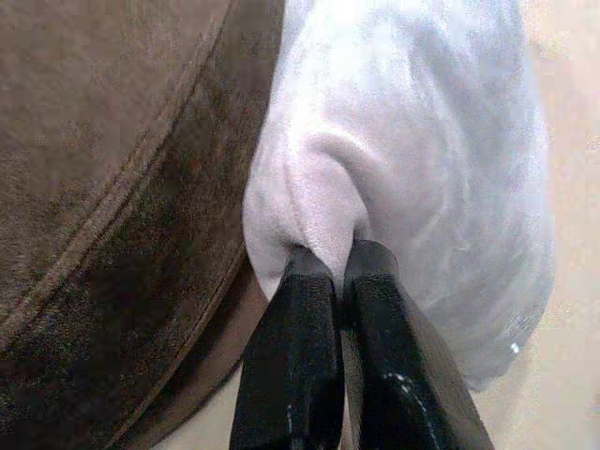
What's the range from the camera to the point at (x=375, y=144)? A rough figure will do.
9 cm from the camera.

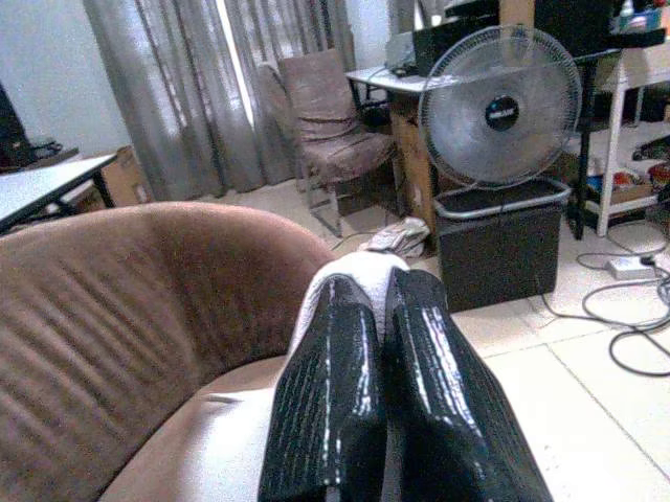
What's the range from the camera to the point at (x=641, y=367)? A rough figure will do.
108 cm from the camera.

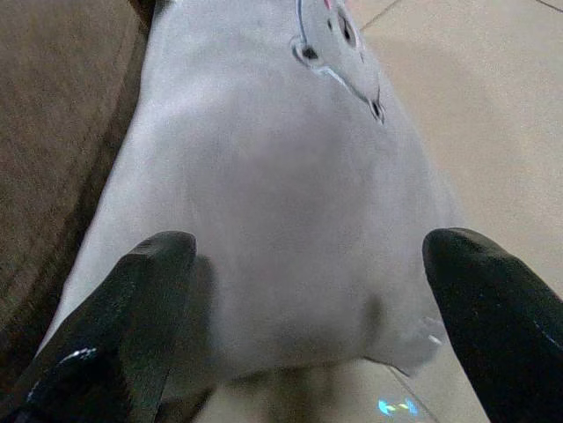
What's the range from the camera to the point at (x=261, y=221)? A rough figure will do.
13 cm from the camera.

